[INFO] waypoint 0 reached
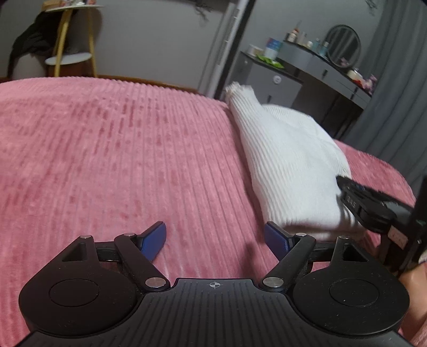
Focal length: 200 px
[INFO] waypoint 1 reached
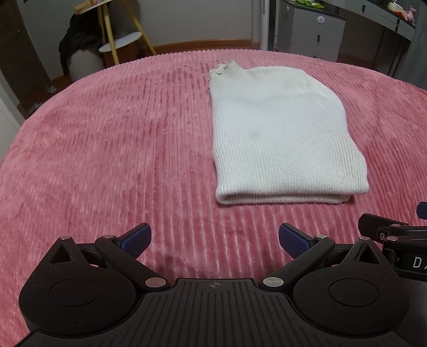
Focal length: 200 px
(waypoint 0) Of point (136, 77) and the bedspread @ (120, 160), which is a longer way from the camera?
point (136, 77)
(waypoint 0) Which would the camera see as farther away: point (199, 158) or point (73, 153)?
point (199, 158)
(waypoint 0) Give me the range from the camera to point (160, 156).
217 mm
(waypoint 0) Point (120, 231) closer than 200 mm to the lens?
yes
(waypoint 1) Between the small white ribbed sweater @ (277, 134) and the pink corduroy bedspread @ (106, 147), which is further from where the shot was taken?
the pink corduroy bedspread
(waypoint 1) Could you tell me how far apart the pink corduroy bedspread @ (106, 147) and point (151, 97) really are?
135 mm
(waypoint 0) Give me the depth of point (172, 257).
142 mm
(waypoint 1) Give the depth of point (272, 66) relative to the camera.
328 mm
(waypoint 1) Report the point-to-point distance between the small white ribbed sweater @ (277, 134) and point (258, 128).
27 mm
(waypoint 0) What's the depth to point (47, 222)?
119 mm
